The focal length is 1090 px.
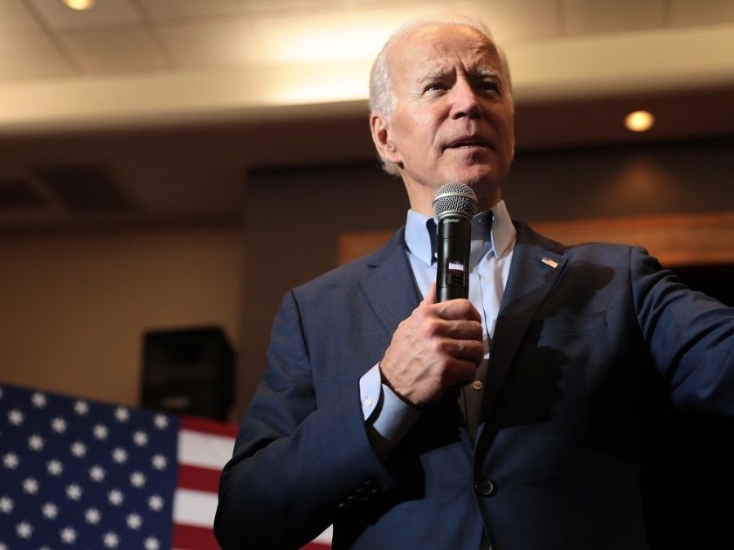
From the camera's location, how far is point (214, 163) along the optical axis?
5603 mm

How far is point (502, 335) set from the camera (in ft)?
4.75

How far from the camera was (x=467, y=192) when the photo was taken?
1519 millimetres

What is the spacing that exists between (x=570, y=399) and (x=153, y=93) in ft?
13.7

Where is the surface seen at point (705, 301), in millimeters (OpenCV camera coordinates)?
(451, 36, 1444)

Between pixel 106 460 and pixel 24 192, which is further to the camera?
pixel 24 192

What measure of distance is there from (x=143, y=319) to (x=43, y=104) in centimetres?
141

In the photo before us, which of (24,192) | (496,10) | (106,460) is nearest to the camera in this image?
(106,460)

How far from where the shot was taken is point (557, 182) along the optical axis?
17.6 ft

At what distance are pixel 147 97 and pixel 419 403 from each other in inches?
165

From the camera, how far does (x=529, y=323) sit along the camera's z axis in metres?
1.47

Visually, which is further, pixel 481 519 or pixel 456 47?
pixel 456 47

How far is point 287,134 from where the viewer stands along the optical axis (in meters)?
5.28

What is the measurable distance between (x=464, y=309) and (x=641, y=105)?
3953mm

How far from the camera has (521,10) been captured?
478 centimetres

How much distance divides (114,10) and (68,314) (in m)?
2.12

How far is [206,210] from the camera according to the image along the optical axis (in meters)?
6.24

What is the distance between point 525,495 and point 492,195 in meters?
0.52

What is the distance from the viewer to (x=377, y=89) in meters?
1.95

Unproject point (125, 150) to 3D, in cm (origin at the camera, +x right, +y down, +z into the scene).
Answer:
(-119, -62, 546)

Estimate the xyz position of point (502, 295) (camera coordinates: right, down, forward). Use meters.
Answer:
(0.20, 0.03, 1.58)

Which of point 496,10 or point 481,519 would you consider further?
point 496,10

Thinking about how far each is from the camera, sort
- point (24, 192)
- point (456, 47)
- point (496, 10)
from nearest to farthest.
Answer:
point (456, 47), point (496, 10), point (24, 192)
